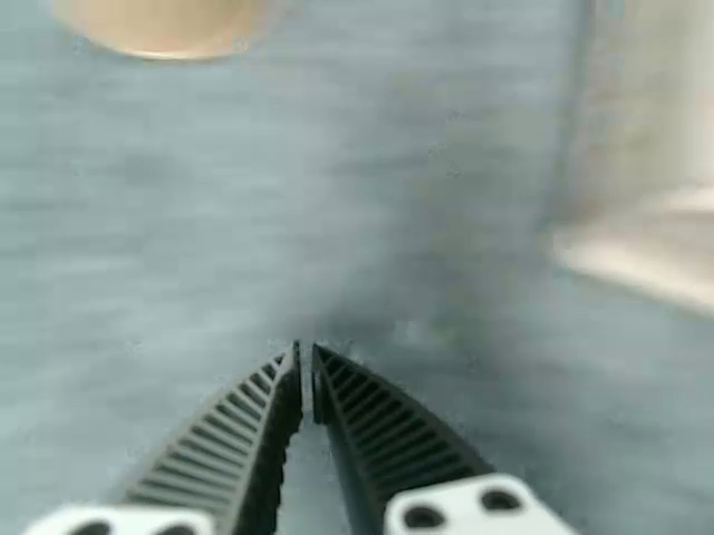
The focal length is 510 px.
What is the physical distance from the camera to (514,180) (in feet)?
0.480

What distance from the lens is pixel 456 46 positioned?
150mm

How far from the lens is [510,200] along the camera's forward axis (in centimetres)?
14.6

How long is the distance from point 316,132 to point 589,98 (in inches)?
3.15

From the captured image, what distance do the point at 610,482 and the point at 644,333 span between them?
0.136ft

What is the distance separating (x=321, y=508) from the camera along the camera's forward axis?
13.8 centimetres

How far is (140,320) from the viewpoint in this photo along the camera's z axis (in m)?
0.144

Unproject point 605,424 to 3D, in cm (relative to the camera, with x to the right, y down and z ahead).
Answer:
(7.1, 4.5, 13.9)

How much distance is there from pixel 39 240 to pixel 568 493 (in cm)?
16.3

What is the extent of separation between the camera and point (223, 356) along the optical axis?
0.468 feet

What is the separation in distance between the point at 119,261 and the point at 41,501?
2.70 inches

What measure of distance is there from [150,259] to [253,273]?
0.098 ft

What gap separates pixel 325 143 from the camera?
0.148 metres

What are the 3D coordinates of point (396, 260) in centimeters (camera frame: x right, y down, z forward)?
(1.4, 0.0, 14.4)

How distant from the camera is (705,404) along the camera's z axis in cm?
13.9

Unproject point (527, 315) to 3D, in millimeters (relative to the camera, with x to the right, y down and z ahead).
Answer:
(51, 15, 142)

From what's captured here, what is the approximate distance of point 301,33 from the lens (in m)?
0.151

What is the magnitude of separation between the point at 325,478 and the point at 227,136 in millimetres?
101
